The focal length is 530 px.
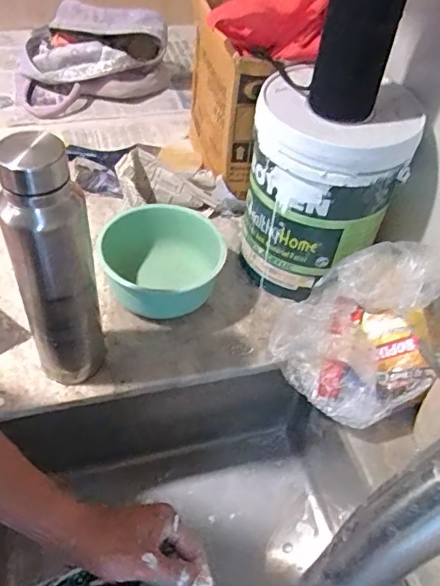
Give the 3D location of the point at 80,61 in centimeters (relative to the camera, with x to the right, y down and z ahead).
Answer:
(-23.9, -39.5, 89.6)

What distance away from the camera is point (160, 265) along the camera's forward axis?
68.7 cm

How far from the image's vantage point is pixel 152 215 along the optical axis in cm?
67.5

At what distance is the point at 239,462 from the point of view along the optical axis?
2.504 feet

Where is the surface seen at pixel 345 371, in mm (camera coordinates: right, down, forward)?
(130, 81, 551)

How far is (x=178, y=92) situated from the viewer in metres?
0.979

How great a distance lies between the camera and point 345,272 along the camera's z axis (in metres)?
0.551

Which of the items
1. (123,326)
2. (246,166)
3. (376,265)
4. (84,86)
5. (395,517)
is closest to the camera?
(395,517)

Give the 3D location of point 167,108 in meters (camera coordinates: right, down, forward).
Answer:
(-0.095, -0.333, 0.951)

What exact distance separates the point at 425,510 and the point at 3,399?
0.491 m

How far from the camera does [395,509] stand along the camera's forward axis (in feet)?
0.521

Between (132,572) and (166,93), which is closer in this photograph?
(132,572)

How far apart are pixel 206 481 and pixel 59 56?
0.743m

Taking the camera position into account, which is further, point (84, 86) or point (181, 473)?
point (84, 86)

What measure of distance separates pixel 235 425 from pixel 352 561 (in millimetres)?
588

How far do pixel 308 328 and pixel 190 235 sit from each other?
7.85 inches

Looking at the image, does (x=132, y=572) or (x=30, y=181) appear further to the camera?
(x=132, y=572)

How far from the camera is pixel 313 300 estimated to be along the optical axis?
1.892 ft

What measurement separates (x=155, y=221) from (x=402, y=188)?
307 millimetres

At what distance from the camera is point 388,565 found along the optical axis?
0.541 feet

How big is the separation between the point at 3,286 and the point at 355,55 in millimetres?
504

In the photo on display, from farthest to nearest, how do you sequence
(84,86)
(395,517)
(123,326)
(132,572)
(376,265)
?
(84,86)
(123,326)
(376,265)
(132,572)
(395,517)

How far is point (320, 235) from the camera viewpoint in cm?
59.6
